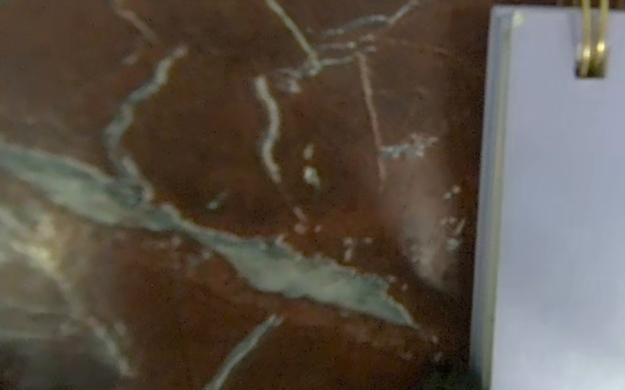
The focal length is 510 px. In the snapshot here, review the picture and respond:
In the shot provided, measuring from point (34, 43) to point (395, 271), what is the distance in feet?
0.19

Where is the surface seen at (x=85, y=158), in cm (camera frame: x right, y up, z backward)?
(-2.8, 0.5, -7.6)

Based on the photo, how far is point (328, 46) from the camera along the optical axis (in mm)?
72

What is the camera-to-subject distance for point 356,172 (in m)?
0.08

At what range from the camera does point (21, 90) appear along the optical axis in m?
0.07

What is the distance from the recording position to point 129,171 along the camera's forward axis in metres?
0.08

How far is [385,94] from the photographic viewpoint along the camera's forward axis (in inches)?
2.99

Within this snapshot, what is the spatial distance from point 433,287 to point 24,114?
0.06 metres

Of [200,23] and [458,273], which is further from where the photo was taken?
[458,273]

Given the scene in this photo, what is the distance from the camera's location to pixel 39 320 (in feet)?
0.28

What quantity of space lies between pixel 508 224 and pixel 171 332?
0.05 m

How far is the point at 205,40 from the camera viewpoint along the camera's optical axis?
0.07 meters

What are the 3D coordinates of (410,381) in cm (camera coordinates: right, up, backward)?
(1.9, -3.1, -10.0)

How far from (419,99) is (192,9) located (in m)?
0.03

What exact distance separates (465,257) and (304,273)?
2.8 cm

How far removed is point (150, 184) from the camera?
0.257 feet

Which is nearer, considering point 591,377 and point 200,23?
point 200,23

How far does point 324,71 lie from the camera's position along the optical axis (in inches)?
2.89

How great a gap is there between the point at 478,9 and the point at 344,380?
6.4 centimetres

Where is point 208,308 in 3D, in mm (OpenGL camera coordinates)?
(-14, -15, -88)
